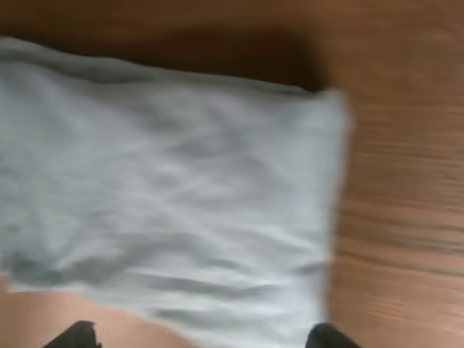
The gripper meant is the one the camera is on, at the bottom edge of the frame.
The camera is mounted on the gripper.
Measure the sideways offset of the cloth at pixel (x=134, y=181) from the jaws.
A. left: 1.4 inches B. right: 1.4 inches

A

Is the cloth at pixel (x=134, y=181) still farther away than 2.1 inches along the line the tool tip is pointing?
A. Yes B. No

A

